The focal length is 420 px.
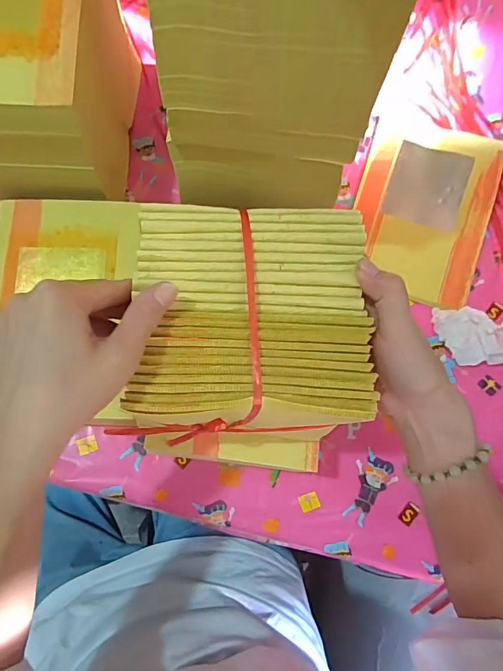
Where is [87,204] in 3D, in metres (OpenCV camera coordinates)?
(-0.179, -0.139, 0.451)

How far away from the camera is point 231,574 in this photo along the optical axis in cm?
52.2

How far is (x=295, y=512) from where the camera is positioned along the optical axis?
0.444m

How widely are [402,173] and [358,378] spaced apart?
0.400 meters

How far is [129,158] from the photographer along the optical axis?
53.7cm

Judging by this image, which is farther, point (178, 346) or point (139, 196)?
point (139, 196)

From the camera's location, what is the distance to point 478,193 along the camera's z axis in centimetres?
57.6

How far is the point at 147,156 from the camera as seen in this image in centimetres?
54.4

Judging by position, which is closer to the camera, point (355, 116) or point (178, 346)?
point (178, 346)

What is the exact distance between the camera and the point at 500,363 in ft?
1.647

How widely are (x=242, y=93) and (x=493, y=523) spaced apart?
0.376 metres

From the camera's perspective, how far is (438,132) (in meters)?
0.595

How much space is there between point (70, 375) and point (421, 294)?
17.01 inches

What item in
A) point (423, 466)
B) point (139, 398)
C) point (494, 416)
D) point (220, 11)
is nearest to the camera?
point (139, 398)

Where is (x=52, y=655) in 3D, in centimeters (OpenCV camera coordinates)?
(-24.1, 38.9, 44.7)

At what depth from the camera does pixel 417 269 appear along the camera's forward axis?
1.737ft

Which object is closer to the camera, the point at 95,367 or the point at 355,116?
the point at 95,367

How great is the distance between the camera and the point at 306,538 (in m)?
0.439

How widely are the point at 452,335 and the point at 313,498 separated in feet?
0.800

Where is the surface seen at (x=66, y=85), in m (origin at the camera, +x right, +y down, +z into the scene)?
(-0.159, -0.209, 0.364)

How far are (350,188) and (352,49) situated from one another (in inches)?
10.53

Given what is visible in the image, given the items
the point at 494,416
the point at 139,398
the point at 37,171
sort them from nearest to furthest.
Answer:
1. the point at 139,398
2. the point at 37,171
3. the point at 494,416

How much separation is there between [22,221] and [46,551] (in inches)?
18.30
